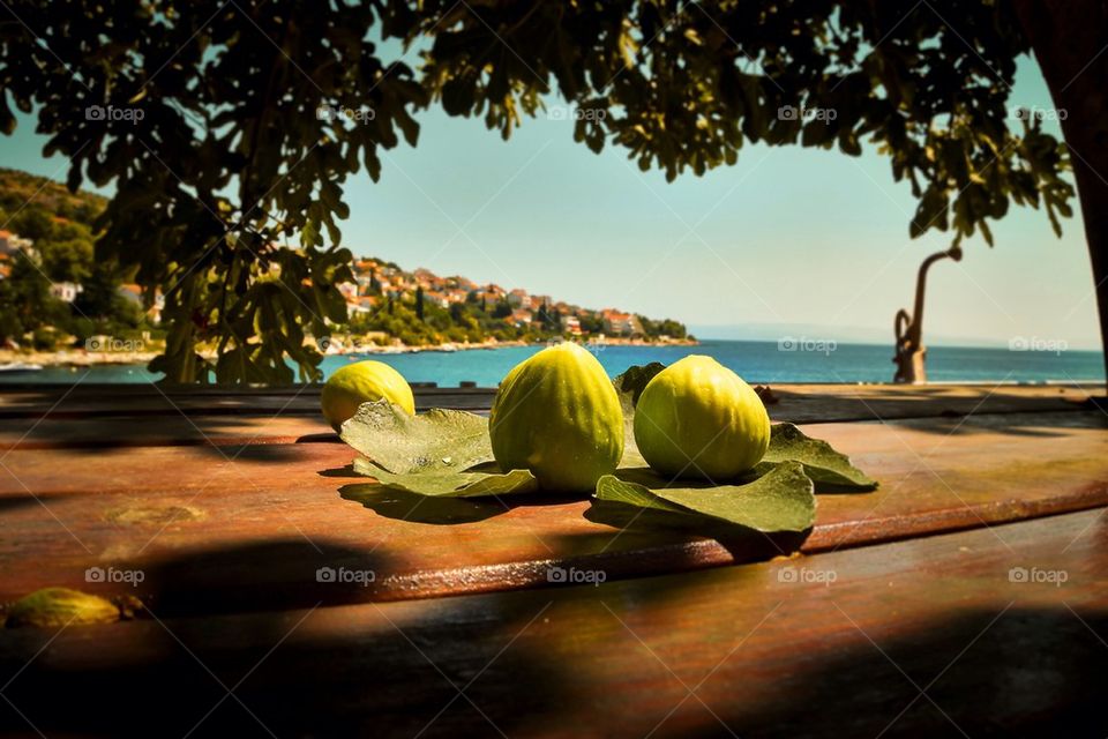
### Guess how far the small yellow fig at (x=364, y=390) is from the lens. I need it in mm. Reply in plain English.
Depth: 466 millimetres.

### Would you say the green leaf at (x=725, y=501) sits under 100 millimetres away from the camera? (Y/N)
N

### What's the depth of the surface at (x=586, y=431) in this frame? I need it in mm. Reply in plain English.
It's roughly 338 millimetres from the lens.

